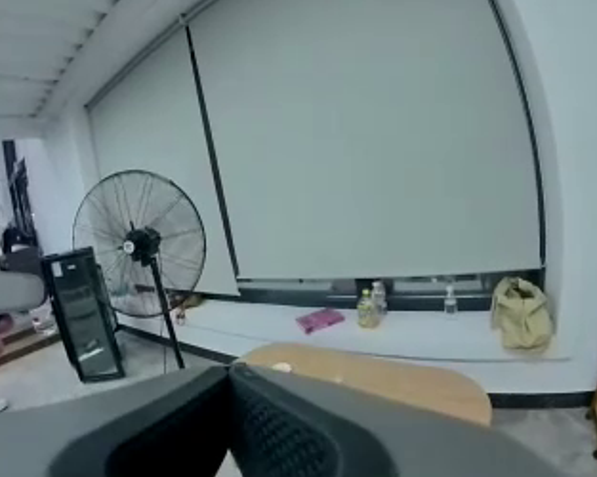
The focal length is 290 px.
1. Distance between point (256, 128) and the table at (374, 373) please
Give it in meters. Just the number.
1.42
2. If you stretched a string from point (142, 350) straight to point (319, 311), how long would it be? Give it in meters. Just the number.
1.73
3. How far is point (203, 352) located from point (8, 138)? Give it in meters. Just the number.
3.69
